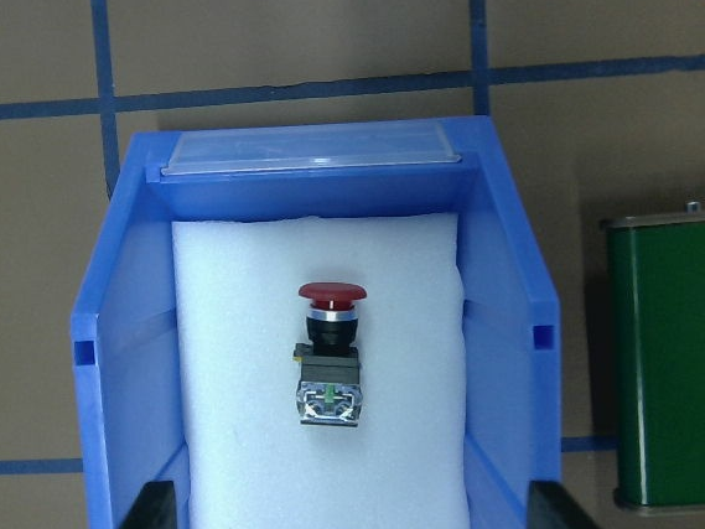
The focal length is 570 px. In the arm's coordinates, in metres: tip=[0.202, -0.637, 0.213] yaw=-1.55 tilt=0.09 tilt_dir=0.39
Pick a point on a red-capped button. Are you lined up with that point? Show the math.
Red-capped button: pixel (328, 295)
Going straight down, the gripper lands at: (346, 382)
Offset right in the image ≈ -0.009 m
Offset up in the image ≈ 0.048 m
Image right, in the arm's axes = (cos(yaw), sin(yaw)) = (cos(-1.55), sin(-1.55)) = (0.021, -1.000)
Image up, in the arm's axes = (-sin(yaw), cos(yaw)) = (1.000, 0.021)
Move = offset right × image right + offset up × image up = -0.009 × (0.021, -1.000) + 0.048 × (1.000, 0.021) = (0.048, 0.010) m
Target = tip + move = (0.202, -0.637) + (0.048, 0.010) = (0.250, -0.627) m
Distance to move = √(0.048² + 0.010²) = 0.049 m
Lined up (within 0.02 m)? 0.049 ≥ 0.02, so no
